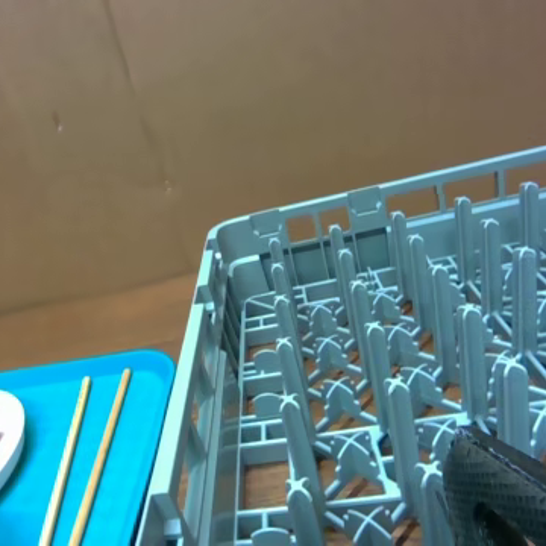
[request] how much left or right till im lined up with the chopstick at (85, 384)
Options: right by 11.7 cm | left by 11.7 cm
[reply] left by 11.7 cm
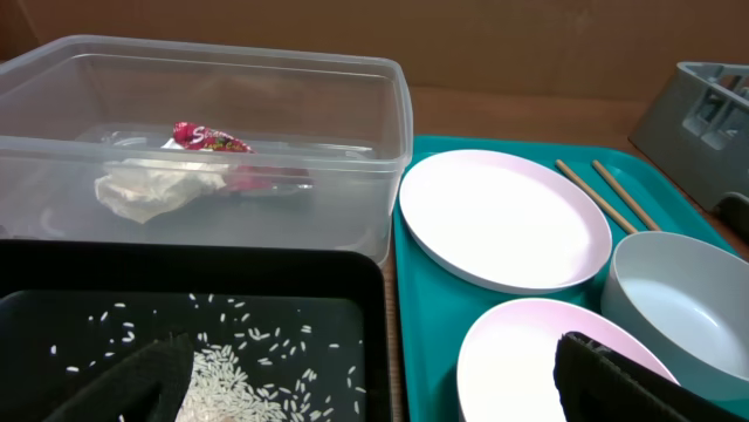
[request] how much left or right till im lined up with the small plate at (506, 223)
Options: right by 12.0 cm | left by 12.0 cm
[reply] right by 12.0 cm
